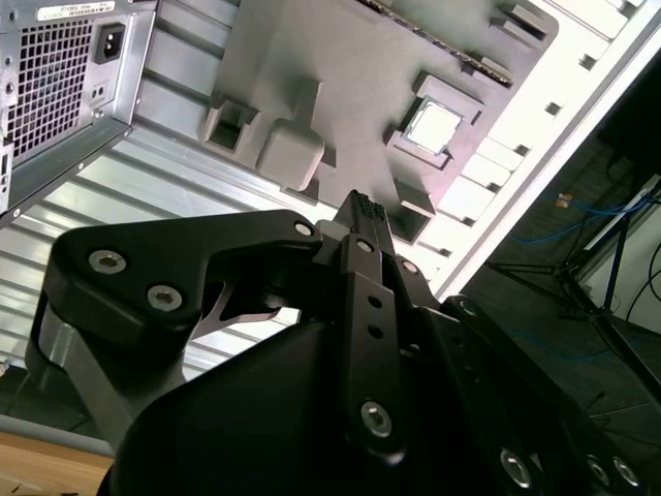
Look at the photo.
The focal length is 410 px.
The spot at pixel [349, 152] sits 0.35 metres from the camera.
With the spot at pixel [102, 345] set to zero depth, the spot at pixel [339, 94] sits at 0.25 metres.
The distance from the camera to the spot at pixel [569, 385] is 1.81 metres.
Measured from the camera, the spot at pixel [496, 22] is 0.29 metres away.
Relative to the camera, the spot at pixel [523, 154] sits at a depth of 0.36 metres.
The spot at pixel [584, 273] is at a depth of 1.34 metres.
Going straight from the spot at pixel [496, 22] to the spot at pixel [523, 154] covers 0.12 metres.
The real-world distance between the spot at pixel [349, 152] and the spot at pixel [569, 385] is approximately 1.93 metres.
